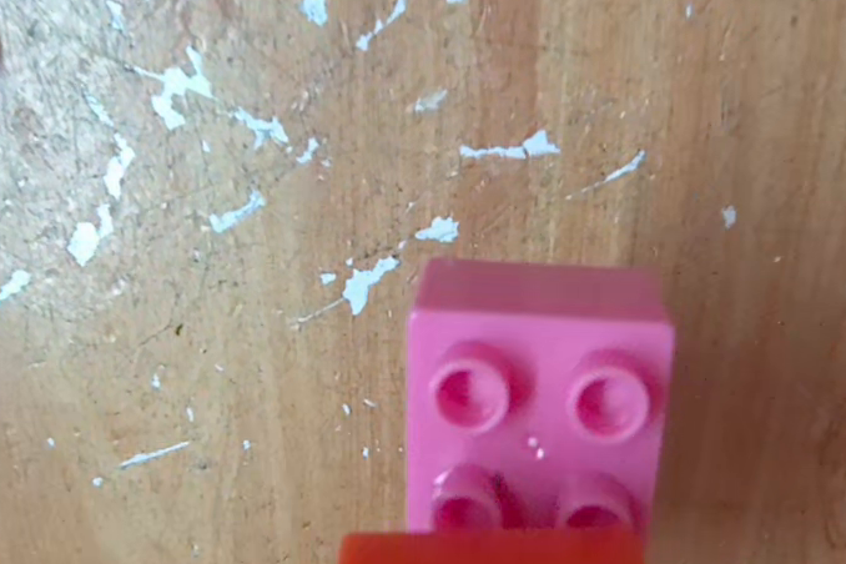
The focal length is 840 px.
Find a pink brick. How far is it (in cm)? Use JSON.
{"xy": [533, 347], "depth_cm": 9.3}
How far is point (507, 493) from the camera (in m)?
0.096
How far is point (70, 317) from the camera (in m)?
0.206
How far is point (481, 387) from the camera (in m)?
0.094
